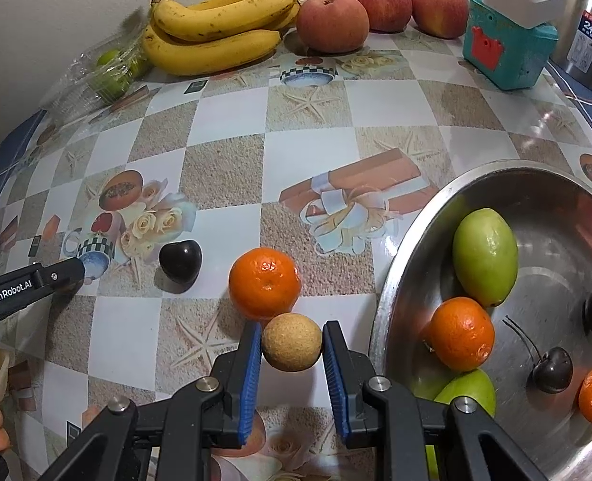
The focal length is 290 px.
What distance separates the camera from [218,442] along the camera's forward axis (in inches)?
2.50

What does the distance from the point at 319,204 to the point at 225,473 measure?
0.574 ft

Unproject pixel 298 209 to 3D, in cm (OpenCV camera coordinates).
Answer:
(0.2, -1.9, 18.2)

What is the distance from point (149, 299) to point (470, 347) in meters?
0.190

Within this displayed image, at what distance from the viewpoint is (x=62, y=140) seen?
0.935 feet

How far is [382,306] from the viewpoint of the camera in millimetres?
121

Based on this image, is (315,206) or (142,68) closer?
(315,206)

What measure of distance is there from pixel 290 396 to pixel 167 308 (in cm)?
9.5

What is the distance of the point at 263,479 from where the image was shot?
4.74 inches

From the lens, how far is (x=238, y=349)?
0.098 m

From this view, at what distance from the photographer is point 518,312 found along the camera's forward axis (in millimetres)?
135

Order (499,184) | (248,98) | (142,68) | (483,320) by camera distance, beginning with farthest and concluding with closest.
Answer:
1. (142,68)
2. (248,98)
3. (499,184)
4. (483,320)

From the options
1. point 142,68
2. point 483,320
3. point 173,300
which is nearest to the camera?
point 483,320

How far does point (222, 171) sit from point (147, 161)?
0.081 meters

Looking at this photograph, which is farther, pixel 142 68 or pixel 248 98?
pixel 142 68

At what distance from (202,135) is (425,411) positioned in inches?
9.37

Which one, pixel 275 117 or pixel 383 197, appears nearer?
pixel 383 197

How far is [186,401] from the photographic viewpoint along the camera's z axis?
6.7 centimetres

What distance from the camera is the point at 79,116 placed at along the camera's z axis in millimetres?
308

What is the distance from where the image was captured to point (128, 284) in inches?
7.18

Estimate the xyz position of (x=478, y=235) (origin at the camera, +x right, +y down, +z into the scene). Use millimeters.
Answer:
(93, -4, 127)

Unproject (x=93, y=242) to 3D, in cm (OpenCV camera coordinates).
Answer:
(-17.2, -0.1, 20.3)

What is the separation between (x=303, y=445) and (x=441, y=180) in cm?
18.4
